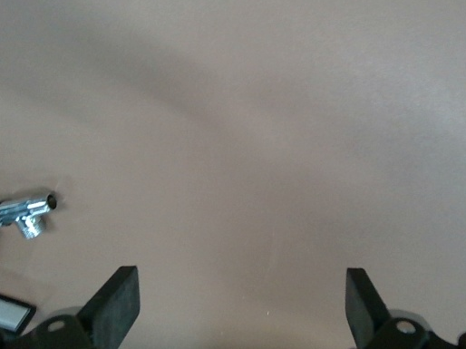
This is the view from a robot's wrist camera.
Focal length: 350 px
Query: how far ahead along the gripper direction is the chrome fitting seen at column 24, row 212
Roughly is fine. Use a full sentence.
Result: Along the tool axis, the chrome fitting seen at column 24, row 212 sits beyond the tool tip by 15 centimetres.
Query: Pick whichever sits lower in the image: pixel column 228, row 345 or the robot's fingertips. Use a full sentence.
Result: In the image, pixel column 228, row 345 appears lower than the robot's fingertips.
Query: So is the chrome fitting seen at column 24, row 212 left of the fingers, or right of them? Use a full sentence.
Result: Horizontally, the chrome fitting seen at column 24, row 212 is offset from the gripper to the left.
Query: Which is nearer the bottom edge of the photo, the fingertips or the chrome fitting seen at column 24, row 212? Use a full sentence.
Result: The fingertips are closer to the bottom edge than the chrome fitting seen at column 24, row 212.
